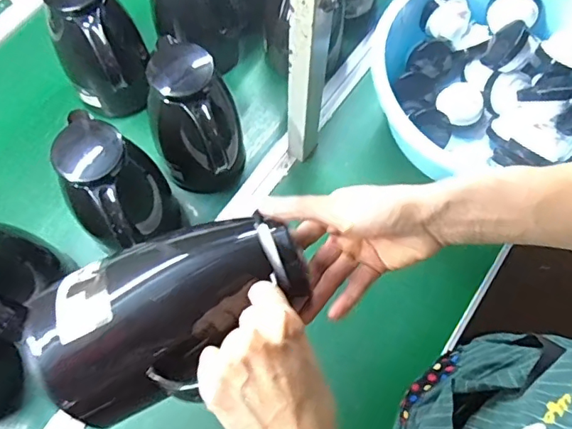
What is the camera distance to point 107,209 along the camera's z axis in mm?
577

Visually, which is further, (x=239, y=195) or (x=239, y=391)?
(x=239, y=195)

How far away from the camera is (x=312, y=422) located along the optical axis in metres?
0.32

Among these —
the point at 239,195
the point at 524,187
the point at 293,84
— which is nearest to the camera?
the point at 524,187

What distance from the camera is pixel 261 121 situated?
84.3 centimetres

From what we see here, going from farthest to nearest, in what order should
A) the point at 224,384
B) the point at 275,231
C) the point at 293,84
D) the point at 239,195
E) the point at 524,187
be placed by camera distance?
the point at 239,195 → the point at 293,84 → the point at 275,231 → the point at 524,187 → the point at 224,384

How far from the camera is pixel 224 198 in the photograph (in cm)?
79.0

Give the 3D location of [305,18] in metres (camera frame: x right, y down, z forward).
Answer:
(0.019, -0.199, 0.515)

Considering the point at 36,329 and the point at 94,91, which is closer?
the point at 36,329

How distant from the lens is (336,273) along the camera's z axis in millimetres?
439

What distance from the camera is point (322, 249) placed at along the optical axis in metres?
0.45

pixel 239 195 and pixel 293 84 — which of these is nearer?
pixel 293 84

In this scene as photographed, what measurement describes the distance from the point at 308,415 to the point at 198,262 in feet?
0.47

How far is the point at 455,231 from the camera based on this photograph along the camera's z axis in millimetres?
374

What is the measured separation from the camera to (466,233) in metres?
0.38

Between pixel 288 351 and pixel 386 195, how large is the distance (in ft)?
0.47

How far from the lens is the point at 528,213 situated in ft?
1.19

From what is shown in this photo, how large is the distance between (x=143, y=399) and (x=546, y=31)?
0.78 m

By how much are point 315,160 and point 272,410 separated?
1.734ft

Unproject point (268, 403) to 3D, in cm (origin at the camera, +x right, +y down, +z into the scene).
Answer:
(-1.1, 11.7, 31.6)

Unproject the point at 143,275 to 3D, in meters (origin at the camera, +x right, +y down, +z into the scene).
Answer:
(-0.109, 0.047, 0.387)

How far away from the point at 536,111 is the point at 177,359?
0.66 metres

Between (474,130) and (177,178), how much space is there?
478mm
